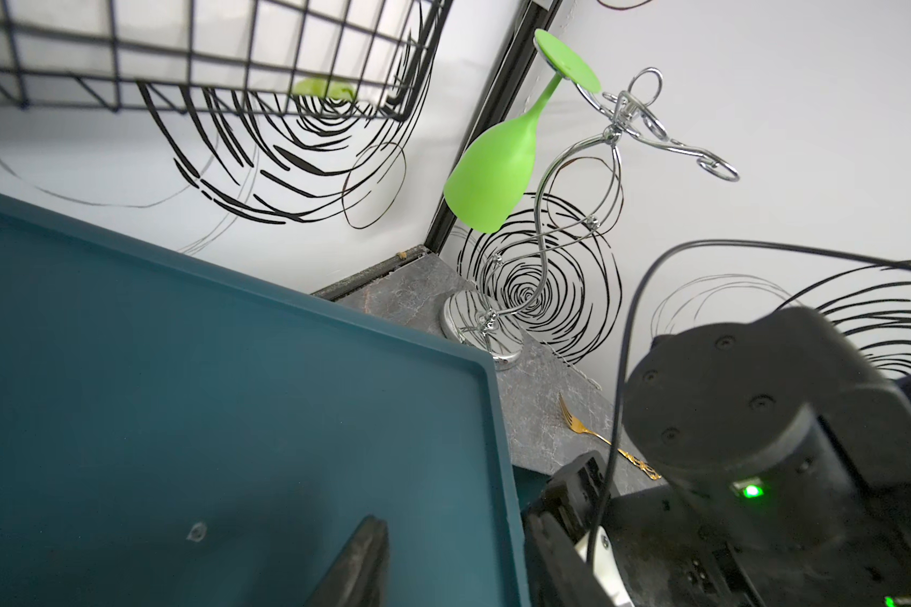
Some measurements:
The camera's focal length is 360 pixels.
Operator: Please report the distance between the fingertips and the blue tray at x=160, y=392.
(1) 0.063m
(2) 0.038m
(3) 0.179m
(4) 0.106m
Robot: 4
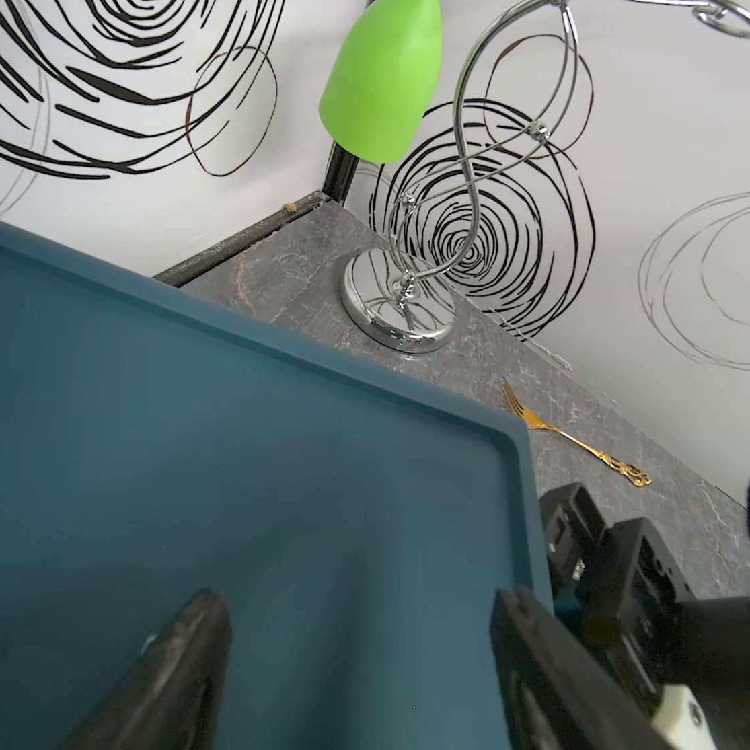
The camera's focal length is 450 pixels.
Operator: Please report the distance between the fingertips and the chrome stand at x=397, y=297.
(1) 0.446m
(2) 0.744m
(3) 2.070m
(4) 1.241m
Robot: 1
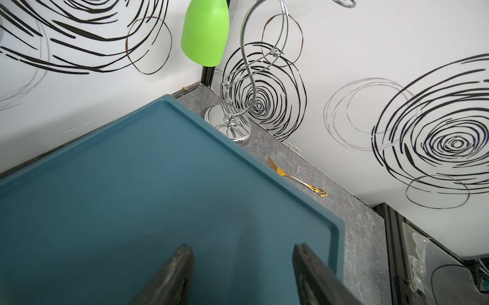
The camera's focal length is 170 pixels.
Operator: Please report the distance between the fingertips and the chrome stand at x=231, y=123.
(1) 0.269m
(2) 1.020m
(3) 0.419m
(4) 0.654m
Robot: 3
